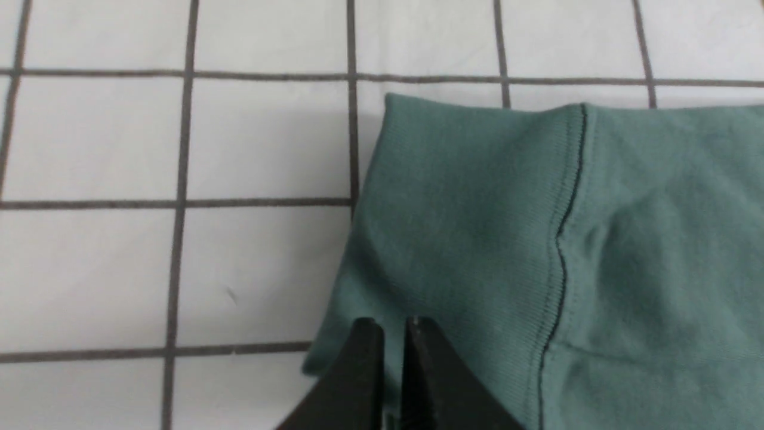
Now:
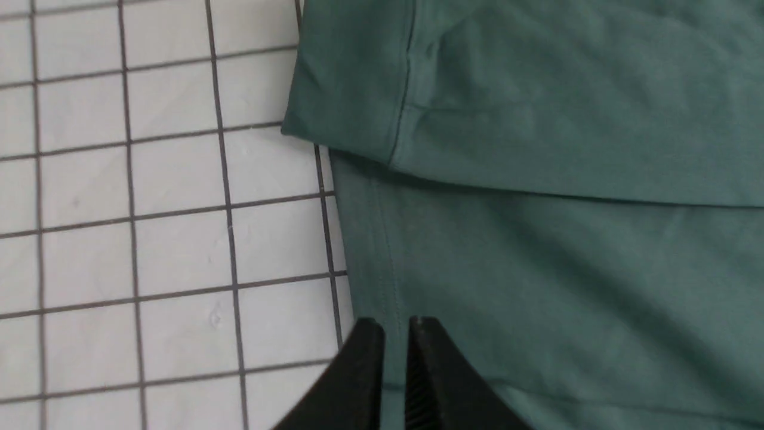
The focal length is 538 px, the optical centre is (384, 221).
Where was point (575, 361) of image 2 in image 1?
out of view
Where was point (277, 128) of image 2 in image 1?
[297, 354]
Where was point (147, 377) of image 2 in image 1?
out of view
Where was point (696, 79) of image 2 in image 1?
out of view
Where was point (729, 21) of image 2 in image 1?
out of view
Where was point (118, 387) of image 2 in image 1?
out of view
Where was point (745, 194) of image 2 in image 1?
out of view
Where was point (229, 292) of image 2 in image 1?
out of view
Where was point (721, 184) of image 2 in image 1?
out of view
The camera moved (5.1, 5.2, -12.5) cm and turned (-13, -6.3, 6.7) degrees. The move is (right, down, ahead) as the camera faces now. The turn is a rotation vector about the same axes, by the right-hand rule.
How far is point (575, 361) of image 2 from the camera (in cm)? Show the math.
In image 1: out of view, so can't triangulate
Depth by eye ≈ 24.6 cm
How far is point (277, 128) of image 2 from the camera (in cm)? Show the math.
In image 1: (297, 354)
Lens distortion: small
Corrected for the turn = (297, 354) rotated by (13, 6.3, -6.7) degrees = (367, 234)
Disparity in y = 234 - 128 = 106 px
Pixels from centre = 234 - 221 = 13 px
Depth = (focal length × move down - pixels from centre × move ahead) / disparity = (538 × 5.2 - 13 × (-12.5)) / 106 = (2797.6 - (-162.5)) / 106 = 2960.1 / 106 = 27.9 cm
